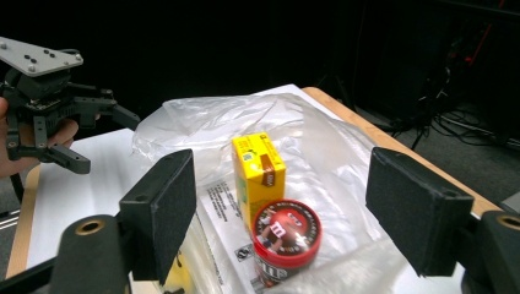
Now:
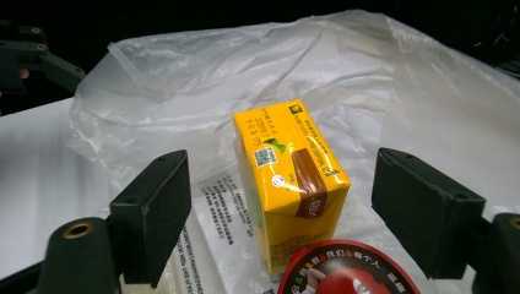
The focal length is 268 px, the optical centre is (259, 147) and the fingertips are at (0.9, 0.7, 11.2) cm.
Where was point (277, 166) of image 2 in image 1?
[253, 161]
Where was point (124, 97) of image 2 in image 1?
[166, 131]
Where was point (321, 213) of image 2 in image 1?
[274, 184]
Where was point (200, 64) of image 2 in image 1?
[213, 114]
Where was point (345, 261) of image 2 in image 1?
[285, 206]
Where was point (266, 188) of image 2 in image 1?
[248, 169]
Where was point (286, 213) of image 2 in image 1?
[257, 181]
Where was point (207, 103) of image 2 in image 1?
[216, 134]
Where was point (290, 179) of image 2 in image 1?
[258, 166]
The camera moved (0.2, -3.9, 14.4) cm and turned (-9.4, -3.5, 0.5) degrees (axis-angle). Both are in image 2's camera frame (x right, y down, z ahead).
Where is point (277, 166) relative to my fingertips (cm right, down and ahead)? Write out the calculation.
In image 1: (253, 161)
Lens distortion: small
Corrected for the turn = (253, 161) rotated by (9.4, 3.5, -0.5) degrees = (269, 117)
Shift in y = 117 - 166 = -49 px
Pixels from centre = 117 - 147 = -30 px
Depth = (focal length * move down - pixels from centre * move ahead) / shift = (268 * (-3.9) - (-30) * 14.4) / (-49) = (-1045.2 - (-432)) / (-49) = -613.2 / (-49) = 12.5 cm
Right of the camera = (x - centre x) * depth / focal length = (277 - 259) * 12.5 / 268 = 0.8 cm
Down from the camera = (y - centre y) * depth / focal length = (166 - 147) * 12.5 / 268 = 0.9 cm
From the fingertips = (right, down, depth) - fingertips = (0.8, 0.9, 12.5) - (0.9, 0.7, 11.2) = (-0.1, 0.2, 1.3) cm
Between the fingers? maybe
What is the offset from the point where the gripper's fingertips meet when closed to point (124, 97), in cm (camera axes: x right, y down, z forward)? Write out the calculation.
In image 1: (166, 131)
Lens distortion: small
Corrected for the turn = (166, 131) rotated by (9.4, 3.5, -0.5) degrees = (182, 88)
Shift in x = 182 - 124 = 58 px
Pixels from centre = 182 - 259 = -77 px
Depth = (focal length * move right - pixels from centre * move ahead) / shift = (268 * 0.2 - (-77) * 14.4) / 58 = (53.6 - (-1108.8)) / 58 = 1162.4 / 58 = 20.0 cm
Right of the camera = (x - centre x) * depth / focal length = (124 - 259) * 20.0 / 268 = -10.1 cm
Down from the camera = (y - centre y) * depth / focal length = (97 - 147) * 20.0 / 268 = -3.7 cm
From the fingertips = (right, down, depth) - fingertips = (-10.1, -3.7, 20.0) - (0.9, 0.7, 11.2) = (-11.0, -4.4, 8.8) cm
Between the fingers? no
